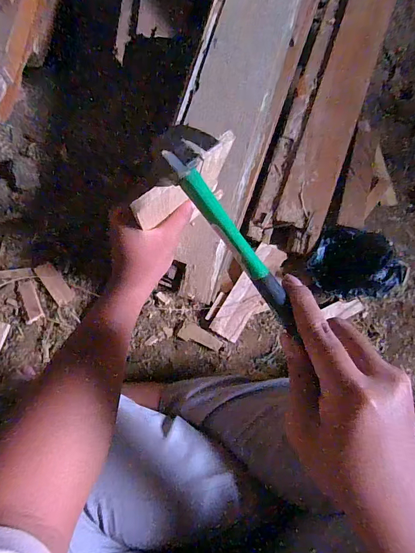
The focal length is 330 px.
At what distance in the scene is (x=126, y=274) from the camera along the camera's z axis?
377mm

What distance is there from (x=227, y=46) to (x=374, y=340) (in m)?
0.57

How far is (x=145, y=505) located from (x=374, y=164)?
735 mm

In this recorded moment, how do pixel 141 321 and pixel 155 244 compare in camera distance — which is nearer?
pixel 155 244

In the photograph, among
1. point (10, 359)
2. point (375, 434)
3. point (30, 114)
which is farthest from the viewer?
point (30, 114)

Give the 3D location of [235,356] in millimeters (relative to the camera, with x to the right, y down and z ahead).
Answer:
(49, 142, 584)

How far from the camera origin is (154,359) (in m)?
0.58

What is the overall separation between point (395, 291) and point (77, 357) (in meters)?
0.58

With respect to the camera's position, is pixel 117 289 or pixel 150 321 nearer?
pixel 117 289

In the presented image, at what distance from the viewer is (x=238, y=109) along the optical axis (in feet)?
1.69

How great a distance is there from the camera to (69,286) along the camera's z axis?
0.62 meters

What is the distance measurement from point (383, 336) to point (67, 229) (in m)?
0.65

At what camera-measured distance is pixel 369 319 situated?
623 millimetres

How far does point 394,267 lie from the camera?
2.126ft

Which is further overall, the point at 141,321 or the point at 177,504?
the point at 141,321

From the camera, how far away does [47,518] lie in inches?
11.02

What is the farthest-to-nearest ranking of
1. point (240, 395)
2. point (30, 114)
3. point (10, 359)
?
point (30, 114) > point (10, 359) > point (240, 395)

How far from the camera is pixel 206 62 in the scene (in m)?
0.53

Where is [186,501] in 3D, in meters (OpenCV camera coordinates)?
(-0.024, 0.256, 0.375)

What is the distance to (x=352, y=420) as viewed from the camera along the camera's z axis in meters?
0.20

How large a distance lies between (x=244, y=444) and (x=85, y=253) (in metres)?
0.45

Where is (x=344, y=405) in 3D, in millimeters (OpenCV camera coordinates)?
(87, 82, 209)

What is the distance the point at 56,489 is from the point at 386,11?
95.3 centimetres
